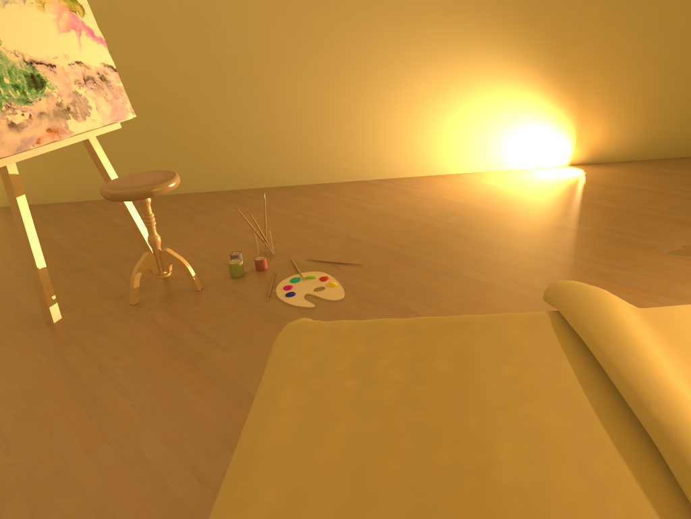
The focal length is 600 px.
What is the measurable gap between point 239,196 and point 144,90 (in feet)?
3.25

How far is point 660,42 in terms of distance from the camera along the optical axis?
3797mm

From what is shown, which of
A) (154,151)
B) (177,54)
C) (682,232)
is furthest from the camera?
(154,151)

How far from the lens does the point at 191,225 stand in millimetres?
3788

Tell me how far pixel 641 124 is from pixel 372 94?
1810 millimetres

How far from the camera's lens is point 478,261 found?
2.85 meters

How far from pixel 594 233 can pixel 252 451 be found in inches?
95.0

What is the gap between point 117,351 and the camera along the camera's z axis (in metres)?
2.41

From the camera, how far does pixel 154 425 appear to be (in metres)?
1.94

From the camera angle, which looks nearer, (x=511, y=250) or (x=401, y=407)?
(x=401, y=407)

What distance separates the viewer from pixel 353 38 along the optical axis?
13.0 feet

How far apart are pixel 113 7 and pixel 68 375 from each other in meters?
2.79

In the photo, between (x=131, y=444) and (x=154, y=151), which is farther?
(x=154, y=151)

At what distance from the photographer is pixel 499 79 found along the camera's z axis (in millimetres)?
3973

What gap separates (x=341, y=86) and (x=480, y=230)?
60.8 inches

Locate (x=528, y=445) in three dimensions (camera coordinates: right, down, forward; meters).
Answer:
(0.33, 0.34, 1.09)

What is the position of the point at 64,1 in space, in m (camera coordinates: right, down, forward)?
(-1.37, -1.26, 2.93)

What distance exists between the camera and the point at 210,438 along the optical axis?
1854mm

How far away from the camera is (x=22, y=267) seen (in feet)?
11.2

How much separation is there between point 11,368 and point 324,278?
135 cm

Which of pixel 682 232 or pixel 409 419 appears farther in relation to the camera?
pixel 682 232

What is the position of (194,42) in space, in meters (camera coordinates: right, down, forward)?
(-1.03, -1.47, 4.05)

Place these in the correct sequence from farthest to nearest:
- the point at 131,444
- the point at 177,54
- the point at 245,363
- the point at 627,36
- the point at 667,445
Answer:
the point at 177,54 > the point at 627,36 > the point at 245,363 > the point at 131,444 > the point at 667,445
